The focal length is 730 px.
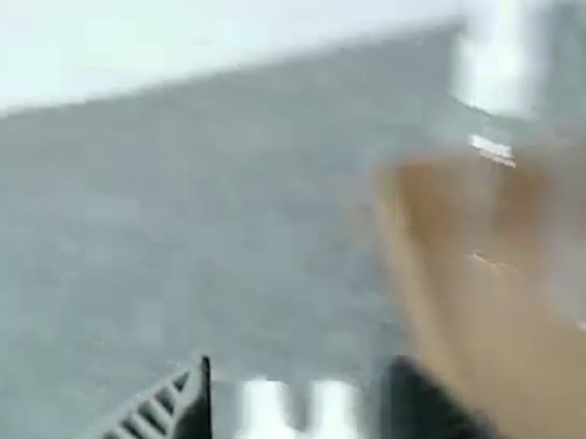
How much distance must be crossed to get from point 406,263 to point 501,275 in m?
0.081

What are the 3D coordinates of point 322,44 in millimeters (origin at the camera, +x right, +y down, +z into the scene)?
(21, -124, 523)

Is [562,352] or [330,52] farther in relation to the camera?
[330,52]

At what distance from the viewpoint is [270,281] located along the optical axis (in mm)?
363

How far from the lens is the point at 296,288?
14.10 inches

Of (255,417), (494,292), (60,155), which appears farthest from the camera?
(60,155)

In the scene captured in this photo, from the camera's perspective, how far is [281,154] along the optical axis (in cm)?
44.1

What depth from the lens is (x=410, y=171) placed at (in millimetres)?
327

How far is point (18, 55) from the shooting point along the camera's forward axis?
0.487 metres

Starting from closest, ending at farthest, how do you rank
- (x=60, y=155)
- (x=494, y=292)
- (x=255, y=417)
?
(x=255, y=417)
(x=494, y=292)
(x=60, y=155)

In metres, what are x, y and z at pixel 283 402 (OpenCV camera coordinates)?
(-0.004, 0.077, 0.303)

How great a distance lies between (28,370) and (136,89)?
23.8cm

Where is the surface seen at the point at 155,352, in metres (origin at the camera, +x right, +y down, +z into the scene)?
(-0.064, 0.063, 0.339)

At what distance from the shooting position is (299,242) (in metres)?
0.381

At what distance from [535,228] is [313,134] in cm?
15.0

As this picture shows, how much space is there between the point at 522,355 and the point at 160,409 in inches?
9.33

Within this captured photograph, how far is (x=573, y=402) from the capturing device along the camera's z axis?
29.4cm

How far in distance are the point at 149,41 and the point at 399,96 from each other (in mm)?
172

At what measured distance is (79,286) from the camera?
1.239 ft

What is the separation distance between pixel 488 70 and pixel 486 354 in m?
0.130

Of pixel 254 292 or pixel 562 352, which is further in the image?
pixel 254 292

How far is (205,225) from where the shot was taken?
40.1 centimetres

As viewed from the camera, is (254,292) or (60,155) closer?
(254,292)
